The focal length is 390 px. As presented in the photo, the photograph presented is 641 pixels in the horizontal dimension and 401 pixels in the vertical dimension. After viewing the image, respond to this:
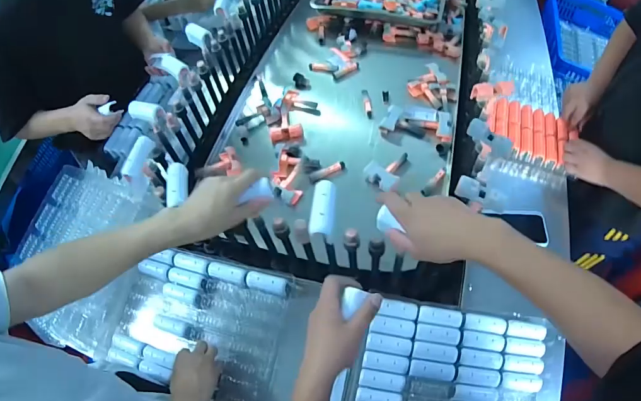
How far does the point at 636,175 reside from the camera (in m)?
0.584

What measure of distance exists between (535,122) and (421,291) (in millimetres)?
504

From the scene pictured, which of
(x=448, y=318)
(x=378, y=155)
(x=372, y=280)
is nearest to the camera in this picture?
(x=448, y=318)

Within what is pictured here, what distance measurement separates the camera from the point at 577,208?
0.816 m

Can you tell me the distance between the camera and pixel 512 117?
0.839m

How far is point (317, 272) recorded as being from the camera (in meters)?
0.722

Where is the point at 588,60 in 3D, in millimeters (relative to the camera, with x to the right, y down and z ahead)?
(948, -546, 1106)

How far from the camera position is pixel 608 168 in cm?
64.0

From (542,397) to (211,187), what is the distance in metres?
0.648

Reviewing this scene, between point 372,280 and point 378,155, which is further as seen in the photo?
point 378,155

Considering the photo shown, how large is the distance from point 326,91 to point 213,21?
0.440 metres

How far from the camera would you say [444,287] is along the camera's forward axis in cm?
78.6

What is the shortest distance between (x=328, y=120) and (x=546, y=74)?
65.0 centimetres

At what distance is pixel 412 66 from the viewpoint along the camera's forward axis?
3.265 ft

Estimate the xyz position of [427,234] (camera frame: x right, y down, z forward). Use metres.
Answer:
(0.118, 0.038, 0.419)

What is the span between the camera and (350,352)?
44.3cm

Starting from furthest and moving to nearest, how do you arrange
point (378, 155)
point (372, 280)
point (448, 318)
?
point (378, 155)
point (372, 280)
point (448, 318)

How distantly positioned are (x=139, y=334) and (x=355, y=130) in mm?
657

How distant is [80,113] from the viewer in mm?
703

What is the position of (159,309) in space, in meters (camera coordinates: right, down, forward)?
(-0.322, 0.203, 0.693)

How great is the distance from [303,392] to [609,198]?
2.501ft

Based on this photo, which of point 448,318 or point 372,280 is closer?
point 448,318

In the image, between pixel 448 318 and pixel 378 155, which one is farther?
pixel 378 155
